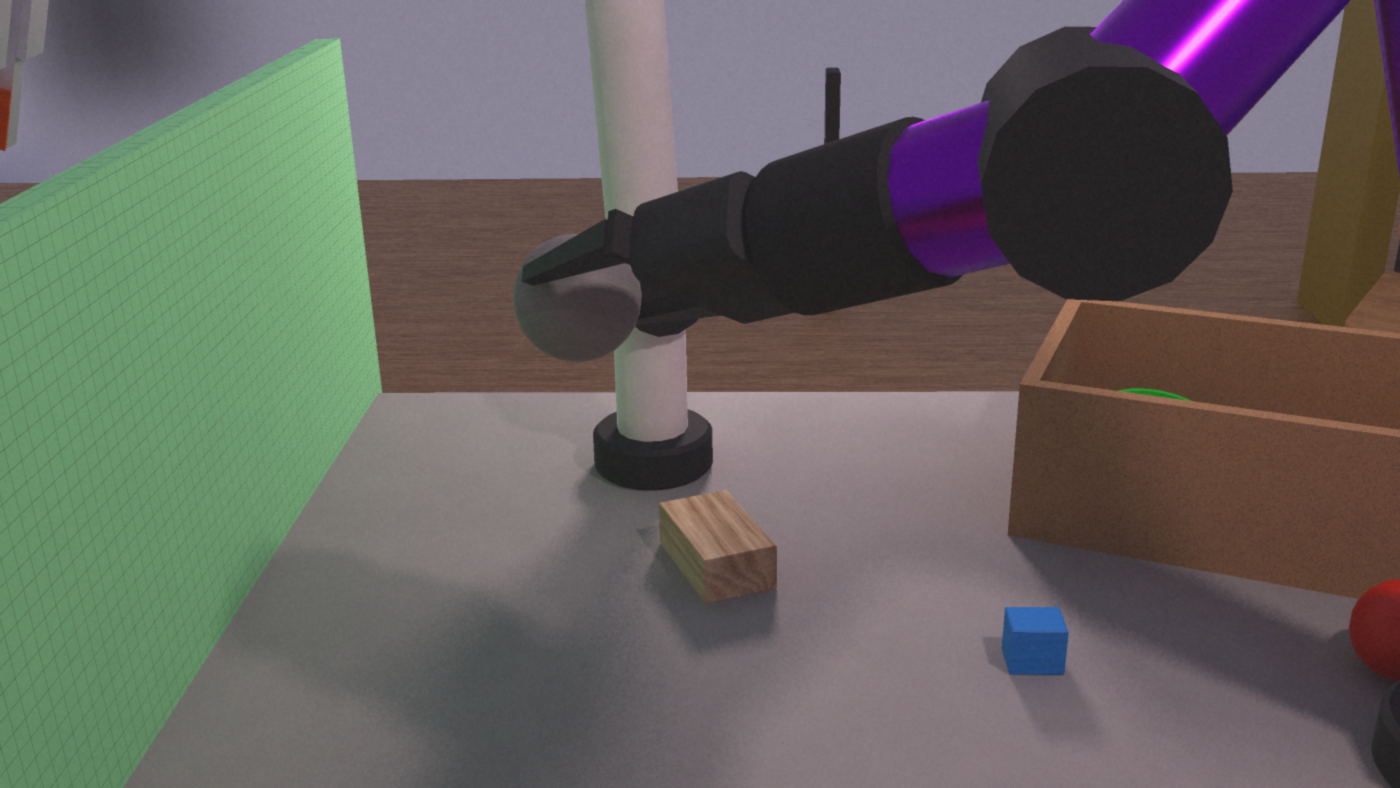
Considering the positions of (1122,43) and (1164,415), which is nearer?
(1122,43)

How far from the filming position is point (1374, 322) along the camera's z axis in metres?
2.60

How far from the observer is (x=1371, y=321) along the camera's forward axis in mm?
2605

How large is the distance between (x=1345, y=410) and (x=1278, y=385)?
2.03 inches

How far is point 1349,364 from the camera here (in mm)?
1036

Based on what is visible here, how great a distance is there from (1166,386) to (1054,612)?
13.17 inches

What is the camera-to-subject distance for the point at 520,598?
92.7cm

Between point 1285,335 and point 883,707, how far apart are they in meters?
0.48

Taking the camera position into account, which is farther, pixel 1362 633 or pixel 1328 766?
pixel 1362 633

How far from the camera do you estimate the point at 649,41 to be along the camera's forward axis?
95.3 cm

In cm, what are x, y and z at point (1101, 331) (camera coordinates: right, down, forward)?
(32.6, -5.1, 110.4)

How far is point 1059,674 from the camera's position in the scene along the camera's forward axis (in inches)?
32.82

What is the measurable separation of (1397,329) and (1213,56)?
92.90 inches

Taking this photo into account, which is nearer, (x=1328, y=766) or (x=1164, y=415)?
(x=1328, y=766)

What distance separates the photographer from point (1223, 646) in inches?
33.85

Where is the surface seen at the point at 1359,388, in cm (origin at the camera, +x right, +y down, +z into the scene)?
(50.3, -0.4, 104.0)

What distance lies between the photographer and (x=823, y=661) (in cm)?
85.2

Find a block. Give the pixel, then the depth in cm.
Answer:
[718, 546], 92.0 cm
